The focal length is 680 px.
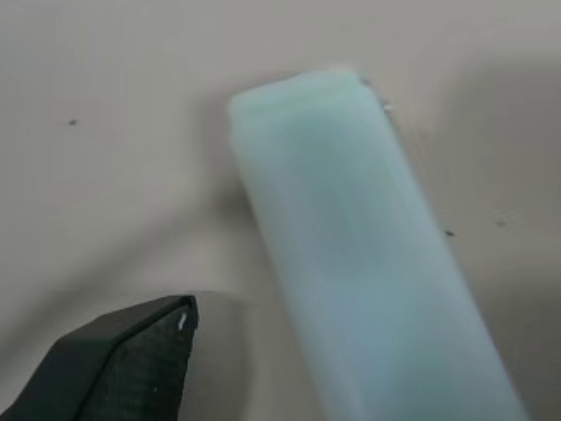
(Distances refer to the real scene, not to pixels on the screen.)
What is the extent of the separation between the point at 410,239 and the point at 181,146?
1.68 inches

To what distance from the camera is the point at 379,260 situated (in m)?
0.093

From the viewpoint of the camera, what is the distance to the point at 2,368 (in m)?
0.104

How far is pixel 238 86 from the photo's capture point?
11.9 centimetres

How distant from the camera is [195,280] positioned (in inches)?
4.20

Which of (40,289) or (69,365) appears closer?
(69,365)

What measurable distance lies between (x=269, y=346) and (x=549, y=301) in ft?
0.142

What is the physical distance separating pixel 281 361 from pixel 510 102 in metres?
0.058

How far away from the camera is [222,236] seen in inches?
4.29

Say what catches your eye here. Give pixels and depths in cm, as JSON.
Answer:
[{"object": "green highlighter", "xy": [408, 418], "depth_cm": 8.1}]

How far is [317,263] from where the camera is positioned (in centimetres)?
9.5

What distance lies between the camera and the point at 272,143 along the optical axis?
0.105 metres

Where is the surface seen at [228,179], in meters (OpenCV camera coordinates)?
(-0.008, -0.005, 0.113)

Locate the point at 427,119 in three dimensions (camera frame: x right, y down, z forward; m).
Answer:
(0.025, -0.015, 0.113)

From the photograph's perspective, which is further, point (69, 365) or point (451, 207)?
point (451, 207)

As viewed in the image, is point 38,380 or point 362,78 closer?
point 38,380

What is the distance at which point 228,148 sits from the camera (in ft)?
0.376
